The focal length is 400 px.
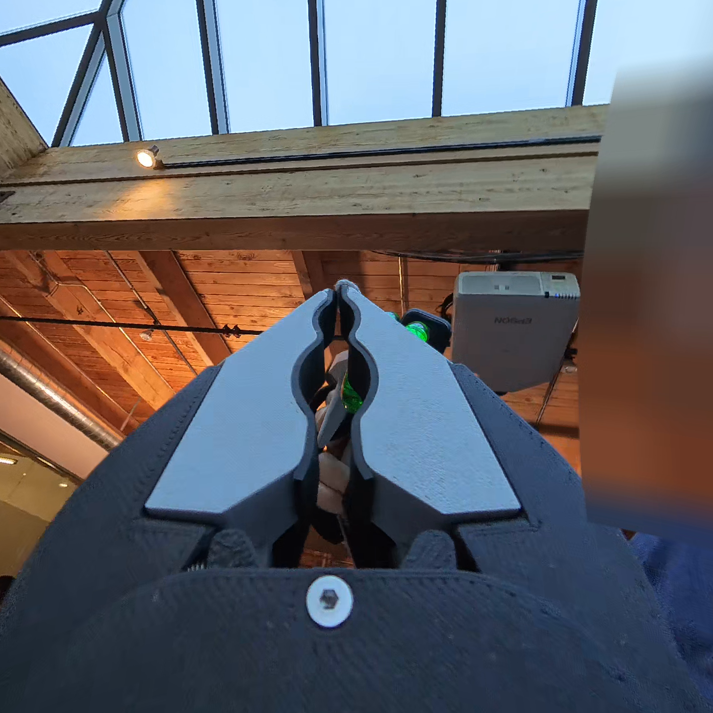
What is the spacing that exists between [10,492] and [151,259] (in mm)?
3707

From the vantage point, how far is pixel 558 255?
1.85m

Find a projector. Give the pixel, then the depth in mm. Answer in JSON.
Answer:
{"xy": [515, 324], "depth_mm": 1840}

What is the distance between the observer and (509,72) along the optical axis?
2480mm

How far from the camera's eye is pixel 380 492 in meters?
0.07

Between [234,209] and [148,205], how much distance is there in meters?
0.59

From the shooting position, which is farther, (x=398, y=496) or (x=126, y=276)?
(x=126, y=276)

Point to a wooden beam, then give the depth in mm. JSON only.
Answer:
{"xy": [278, 192], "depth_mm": 2105}

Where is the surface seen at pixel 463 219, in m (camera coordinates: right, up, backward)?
(0.486, 0.637, -1.788)

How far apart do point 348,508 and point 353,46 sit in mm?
3272

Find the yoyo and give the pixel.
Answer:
(349, 391)

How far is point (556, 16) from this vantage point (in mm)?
2311

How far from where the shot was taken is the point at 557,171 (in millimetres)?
1864

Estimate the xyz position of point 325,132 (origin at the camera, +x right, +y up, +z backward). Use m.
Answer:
(-0.215, 1.538, -2.563)

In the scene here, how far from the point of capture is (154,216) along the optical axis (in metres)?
2.13

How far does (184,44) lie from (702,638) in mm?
3948

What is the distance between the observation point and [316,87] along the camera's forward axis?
2.63m

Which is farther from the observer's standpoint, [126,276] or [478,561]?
[126,276]

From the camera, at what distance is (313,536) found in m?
3.16
